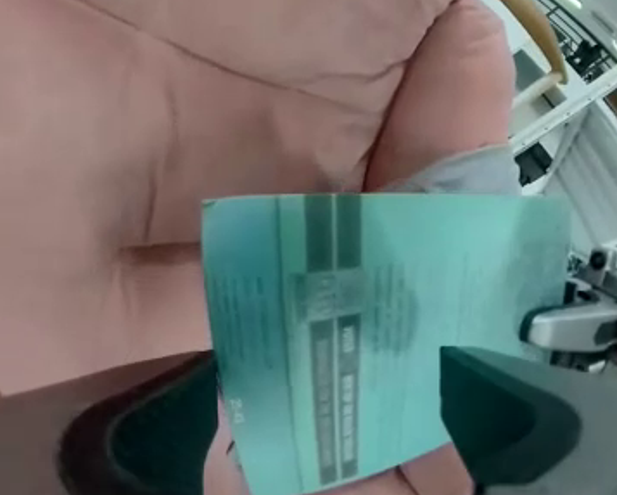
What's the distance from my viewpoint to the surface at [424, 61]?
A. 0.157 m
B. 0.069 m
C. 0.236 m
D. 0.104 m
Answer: C. 0.236 m
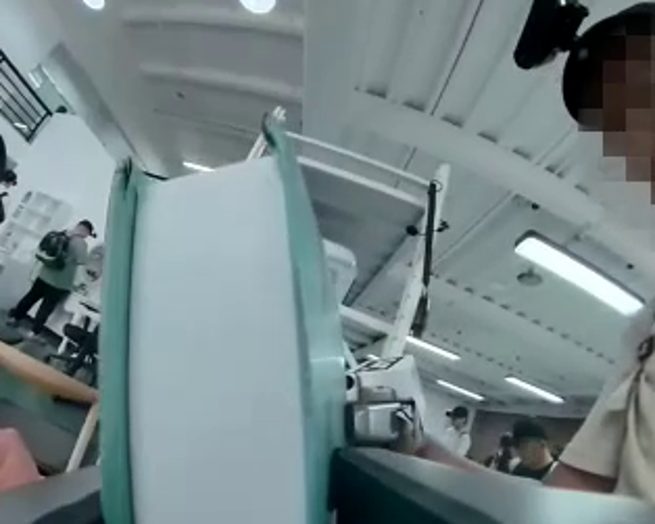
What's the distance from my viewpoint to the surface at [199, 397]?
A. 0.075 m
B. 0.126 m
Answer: A. 0.075 m
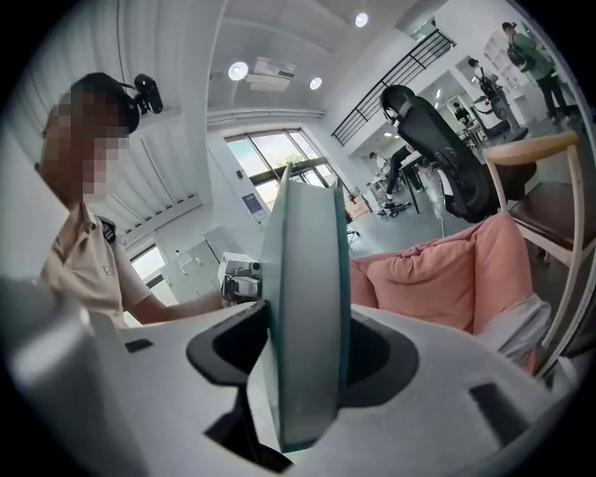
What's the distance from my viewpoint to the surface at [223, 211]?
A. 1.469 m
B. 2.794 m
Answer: B. 2.794 m
